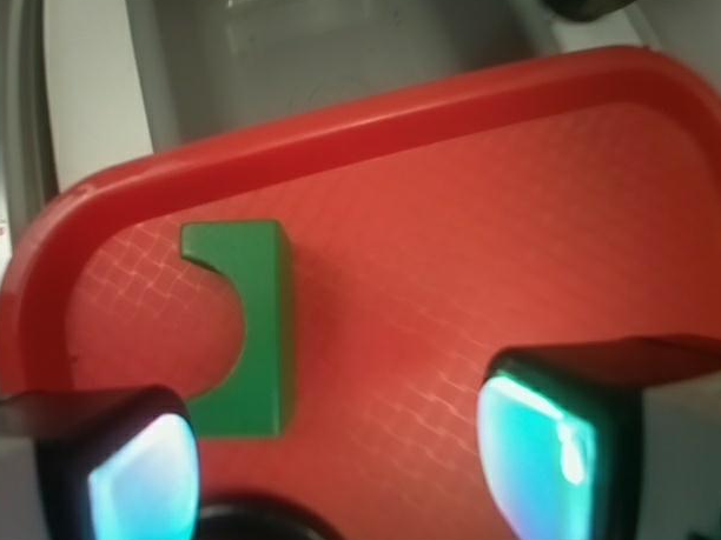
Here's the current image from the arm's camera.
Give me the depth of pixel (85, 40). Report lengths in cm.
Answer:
15.5 centimeters
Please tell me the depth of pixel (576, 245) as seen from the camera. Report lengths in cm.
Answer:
14.0 centimeters
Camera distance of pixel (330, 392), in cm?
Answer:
12.8 centimeters
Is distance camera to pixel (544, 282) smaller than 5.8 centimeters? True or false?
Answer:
False
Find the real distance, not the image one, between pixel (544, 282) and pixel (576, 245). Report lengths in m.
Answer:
0.019 meters
